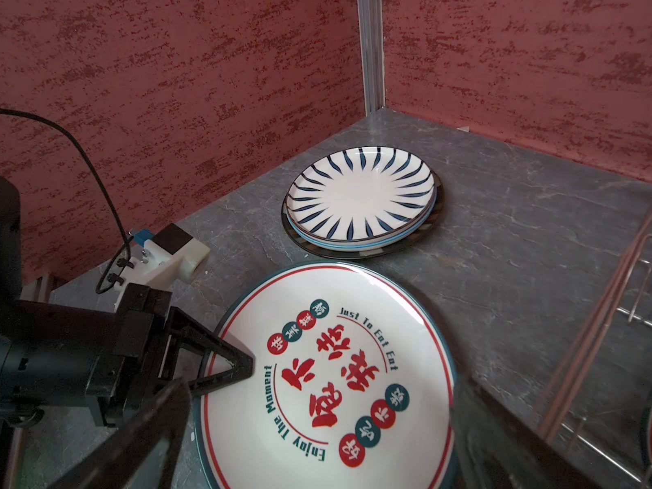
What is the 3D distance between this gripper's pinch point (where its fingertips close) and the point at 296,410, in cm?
16.1

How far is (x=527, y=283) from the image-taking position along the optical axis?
0.941 ft

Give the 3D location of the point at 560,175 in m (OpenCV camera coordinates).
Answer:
(0.317, -0.087, 0.380)

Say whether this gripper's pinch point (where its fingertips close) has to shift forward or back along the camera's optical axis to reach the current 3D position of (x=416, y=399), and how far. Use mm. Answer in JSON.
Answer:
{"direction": "forward", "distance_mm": 126}

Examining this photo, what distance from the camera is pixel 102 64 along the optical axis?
368mm

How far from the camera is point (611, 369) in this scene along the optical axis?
0.745ft

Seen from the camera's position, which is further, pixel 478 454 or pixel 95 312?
pixel 95 312

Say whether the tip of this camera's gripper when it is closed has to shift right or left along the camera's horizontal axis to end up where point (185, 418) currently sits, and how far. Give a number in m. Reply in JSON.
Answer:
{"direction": "left", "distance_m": 0.044}

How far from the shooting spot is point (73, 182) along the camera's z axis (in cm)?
41.0

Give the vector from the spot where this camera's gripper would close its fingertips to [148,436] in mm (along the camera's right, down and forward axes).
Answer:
(-44, 1, -20)

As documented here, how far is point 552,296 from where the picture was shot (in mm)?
274

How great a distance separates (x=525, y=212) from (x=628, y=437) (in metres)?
0.223

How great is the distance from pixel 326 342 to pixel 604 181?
39.9cm

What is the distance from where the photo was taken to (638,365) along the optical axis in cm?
22.6

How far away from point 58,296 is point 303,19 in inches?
23.49

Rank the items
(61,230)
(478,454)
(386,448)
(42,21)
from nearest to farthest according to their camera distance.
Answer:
(478,454) → (386,448) → (42,21) → (61,230)

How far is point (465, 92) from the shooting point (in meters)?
0.497

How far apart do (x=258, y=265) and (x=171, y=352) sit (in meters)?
0.181

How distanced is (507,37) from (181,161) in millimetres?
554

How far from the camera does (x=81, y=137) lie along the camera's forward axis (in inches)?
15.42

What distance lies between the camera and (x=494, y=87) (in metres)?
0.454

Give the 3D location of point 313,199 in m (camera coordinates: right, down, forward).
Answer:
(-0.019, -0.062, 0.402)

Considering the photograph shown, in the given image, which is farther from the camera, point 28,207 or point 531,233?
point 28,207

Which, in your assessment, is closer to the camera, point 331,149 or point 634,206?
point 634,206

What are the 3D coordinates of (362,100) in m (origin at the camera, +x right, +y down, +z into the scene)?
(0.087, -0.327, 0.662)

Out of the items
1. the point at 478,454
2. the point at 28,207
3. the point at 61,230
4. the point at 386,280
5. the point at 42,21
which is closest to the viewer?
the point at 478,454

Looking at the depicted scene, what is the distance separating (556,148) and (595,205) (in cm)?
14.0
